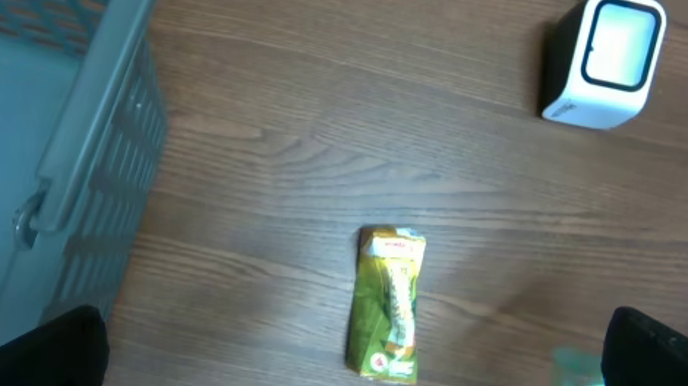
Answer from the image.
To get to the spot where the green snack bar seen at (382, 326) is, the small white barcode scanner seen at (603, 41) should go, by the camera's axes, 22.1 cm left, 26.5 cm down and 4.5 cm back.
The small white barcode scanner is placed, relative to the grey plastic shopping basket seen at (21, 120), to the right in this shot.
The vertical direction in the picture that takes the green snack bar to the grey plastic shopping basket seen at (21, 120) is up.
